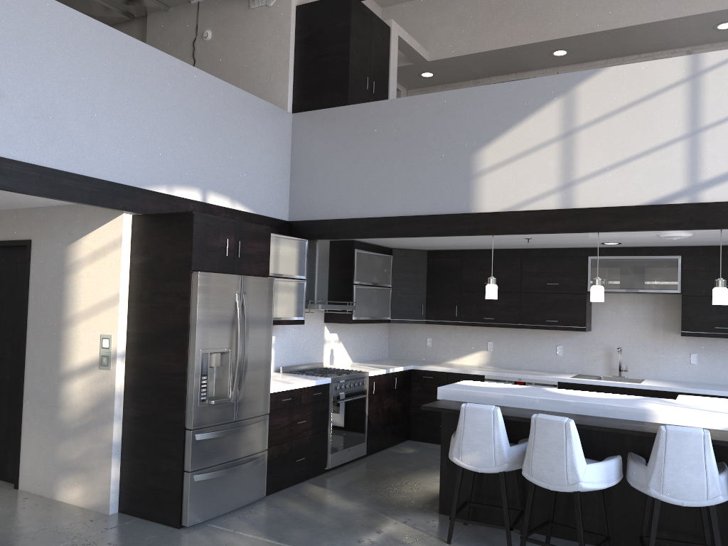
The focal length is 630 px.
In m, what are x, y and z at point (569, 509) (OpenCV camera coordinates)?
(1.42, 1.57, 4.35)

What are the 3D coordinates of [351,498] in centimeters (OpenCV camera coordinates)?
(-10, 176, 514)

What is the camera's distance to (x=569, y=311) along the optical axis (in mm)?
6908

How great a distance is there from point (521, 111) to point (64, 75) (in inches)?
136

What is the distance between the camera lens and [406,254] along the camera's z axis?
7.70 m

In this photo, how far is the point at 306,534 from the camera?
429 cm

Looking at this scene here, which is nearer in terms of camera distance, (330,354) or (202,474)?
(202,474)

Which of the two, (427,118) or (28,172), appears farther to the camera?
(427,118)

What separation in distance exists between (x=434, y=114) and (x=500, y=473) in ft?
10.4

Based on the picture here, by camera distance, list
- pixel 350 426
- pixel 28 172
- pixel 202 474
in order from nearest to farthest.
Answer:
pixel 28 172, pixel 202 474, pixel 350 426

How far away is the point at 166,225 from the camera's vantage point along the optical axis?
4515 millimetres

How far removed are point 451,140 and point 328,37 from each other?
181 centimetres

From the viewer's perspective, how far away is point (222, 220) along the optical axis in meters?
4.63

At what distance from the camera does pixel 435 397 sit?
7.27 metres

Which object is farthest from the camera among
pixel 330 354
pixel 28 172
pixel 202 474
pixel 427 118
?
pixel 330 354

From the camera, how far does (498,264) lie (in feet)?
24.0

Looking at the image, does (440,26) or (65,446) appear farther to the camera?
(440,26)

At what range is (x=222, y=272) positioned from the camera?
15.2 ft

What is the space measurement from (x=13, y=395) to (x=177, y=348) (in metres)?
1.91

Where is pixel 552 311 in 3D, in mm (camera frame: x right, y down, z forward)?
(2095, 314, 6995)

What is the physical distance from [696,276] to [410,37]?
160 inches

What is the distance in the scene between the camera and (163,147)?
494 cm

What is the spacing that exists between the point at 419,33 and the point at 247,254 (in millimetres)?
4452
